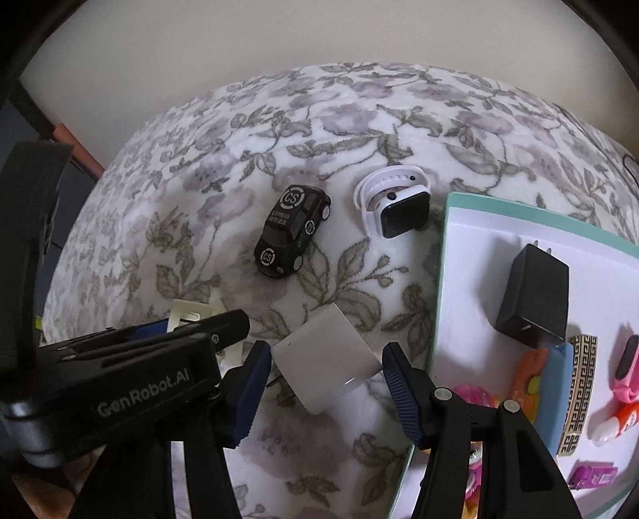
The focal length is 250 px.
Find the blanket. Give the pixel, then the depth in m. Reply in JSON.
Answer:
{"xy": [224, 132], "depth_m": 0.273}

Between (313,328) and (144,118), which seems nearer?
(313,328)

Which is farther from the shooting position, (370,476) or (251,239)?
(251,239)

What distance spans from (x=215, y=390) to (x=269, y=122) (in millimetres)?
292

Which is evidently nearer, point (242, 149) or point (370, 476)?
point (370, 476)

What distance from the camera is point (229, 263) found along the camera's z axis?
0.186 m

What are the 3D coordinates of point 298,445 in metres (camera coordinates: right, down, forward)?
(-0.016, 0.101, 0.127)

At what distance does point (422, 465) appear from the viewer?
0.103 metres

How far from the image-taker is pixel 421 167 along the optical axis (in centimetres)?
17.4

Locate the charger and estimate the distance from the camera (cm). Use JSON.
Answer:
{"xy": [533, 296], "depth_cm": 9.5}

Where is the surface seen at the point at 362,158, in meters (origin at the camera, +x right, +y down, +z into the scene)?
(0.033, -0.106, 0.191)

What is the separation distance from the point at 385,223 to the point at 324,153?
0.350 ft

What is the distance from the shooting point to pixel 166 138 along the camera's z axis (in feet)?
1.131

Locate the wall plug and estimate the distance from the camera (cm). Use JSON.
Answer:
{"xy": [326, 357], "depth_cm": 11.2}

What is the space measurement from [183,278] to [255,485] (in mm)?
179

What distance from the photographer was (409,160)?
178mm

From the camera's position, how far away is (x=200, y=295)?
18.3 cm

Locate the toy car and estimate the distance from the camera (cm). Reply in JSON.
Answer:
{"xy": [292, 236], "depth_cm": 15.6}

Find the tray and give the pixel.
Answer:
(447,256)

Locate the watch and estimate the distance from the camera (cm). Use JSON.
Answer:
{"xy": [393, 208], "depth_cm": 13.5}

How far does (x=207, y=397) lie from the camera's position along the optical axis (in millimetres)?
72

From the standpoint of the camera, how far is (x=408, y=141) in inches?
7.28

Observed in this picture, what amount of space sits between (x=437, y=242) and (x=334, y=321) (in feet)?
0.300
